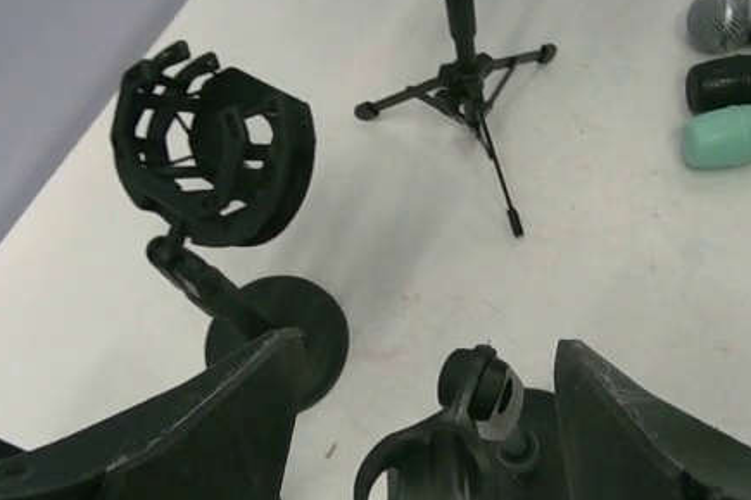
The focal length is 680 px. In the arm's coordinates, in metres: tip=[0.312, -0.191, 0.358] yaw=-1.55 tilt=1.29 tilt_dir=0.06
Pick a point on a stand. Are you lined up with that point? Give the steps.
Stand: at (482, 459)
Where the gripper would land if lowered vertically: (447, 395)
Offset right in the picture ≈ 0.010 m
Offset up in the picture ≈ -0.017 m
Picture right, in the arm's axes = (cos(yaw), sin(yaw)) = (cos(-1.55), sin(-1.55)) = (0.021, -1.000)
Picture up, in the arm's axes = (-sin(yaw), cos(yaw)) = (1.000, 0.021)
Move = offset right × picture right + offset up × picture up = 0.010 × (0.021, -1.000) + (-0.017) × (1.000, 0.021) = (-0.017, -0.010) m
Target = tip + move = (0.312, -0.191) + (-0.017, -0.010) = (0.295, -0.201) m
Distance to move = √((-0.017)² + (-0.010)²) = 0.01972 m
Lined up (within 0.02 m)? 0.01972 < 0.02, so yes
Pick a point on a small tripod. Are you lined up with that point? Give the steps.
Small tripod: at (453, 92)
Where the gripper would land if lowered vertically: (447, 395)
Offset right in the picture ≈ -0.027 m
Offset up in the picture ≈ 0.276 m
Picture right, in the arm's axes = (cos(yaw), sin(yaw)) = (cos(-1.55), sin(-1.55)) = (0.021, -1.000)
Picture up, in the arm's axes = (-sin(yaw), cos(yaw)) = (1.000, 0.021)
Move = offset right × picture right + offset up × picture up = -0.027 × (0.021, -1.000) + 0.276 × (1.000, 0.021) = (0.275, 0.033) m
Target = tip + move = (0.312, -0.191) + (0.275, 0.033) = (0.587, -0.158) m
Distance to move = √(0.275² + 0.033²) = 0.277 m
Lined up (within 0.02 m)? 0.277 ≥ 0.02, so no
